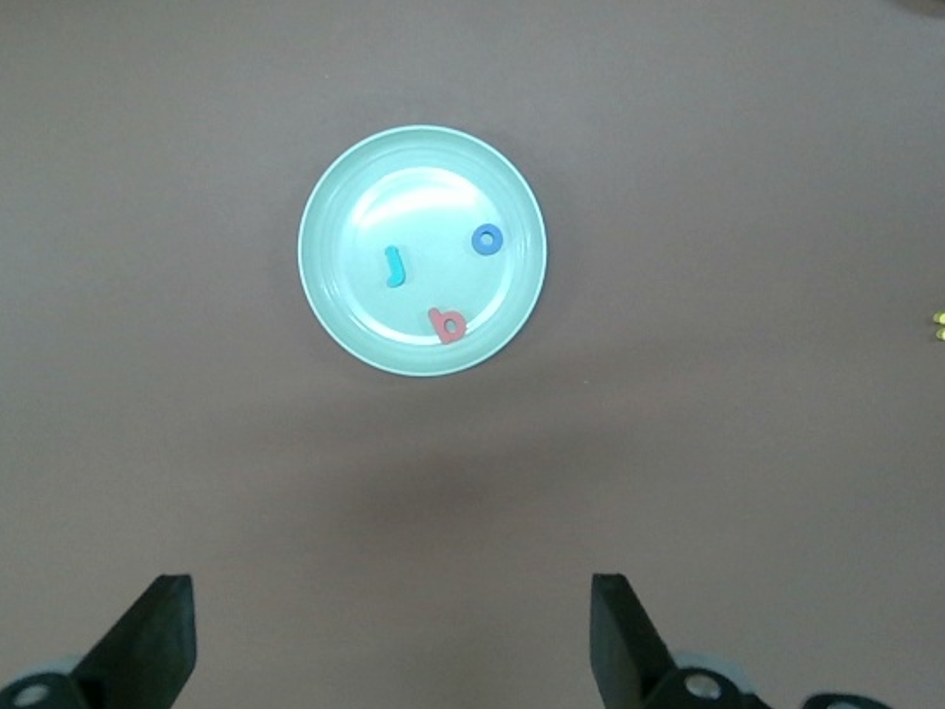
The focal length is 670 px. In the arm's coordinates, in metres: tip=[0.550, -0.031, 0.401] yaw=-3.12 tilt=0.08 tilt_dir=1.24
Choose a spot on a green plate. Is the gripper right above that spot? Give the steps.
Green plate: pixel (422, 245)
Spot straight below the gripper: (438, 330)
Error right in the picture ≈ -0.014 m
Error up in the picture ≈ 0.069 m
Picture right, in the arm's axes = (cos(yaw), sin(yaw)) = (cos(-3.12), sin(-3.12)) = (-1.000, -0.022)
Picture up, in the arm's axes = (-sin(yaw), cos(yaw)) = (0.022, -1.000)
Move = error right × picture right + error up × picture up = -0.014 × (-1.000, -0.022) + 0.069 × (0.022, -1.000) = (0.016, -0.069) m
New position = tip + move = (0.550, -0.031) + (0.016, -0.069) = (0.566, -0.100) m
Length of the move = √(0.016² + (-0.069)²) = 0.071 m
Lined up (within 0.02 m)? 0.071 ≥ 0.02, so no
